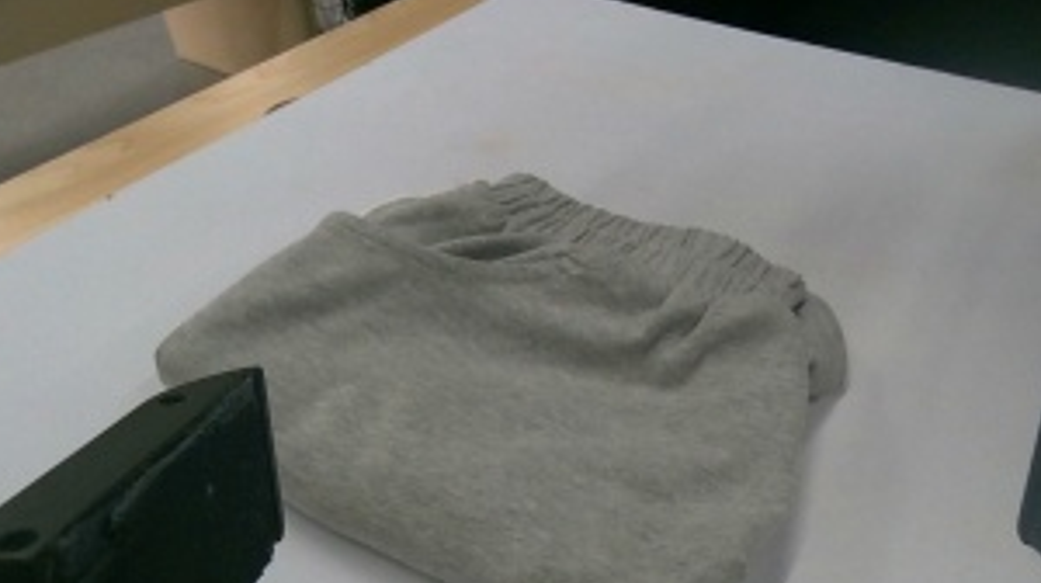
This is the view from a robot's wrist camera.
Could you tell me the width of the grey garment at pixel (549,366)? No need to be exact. 204 millimeters
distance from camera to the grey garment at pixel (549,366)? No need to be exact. 285 millimeters
